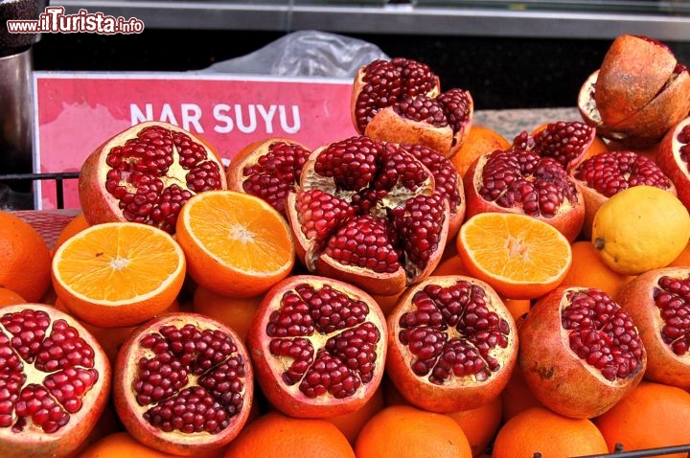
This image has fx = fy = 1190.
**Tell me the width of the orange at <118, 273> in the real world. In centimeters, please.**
7.7 centimeters

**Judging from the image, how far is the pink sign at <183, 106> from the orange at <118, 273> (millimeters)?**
381 millimeters

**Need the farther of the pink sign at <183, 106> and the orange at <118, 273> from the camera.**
the pink sign

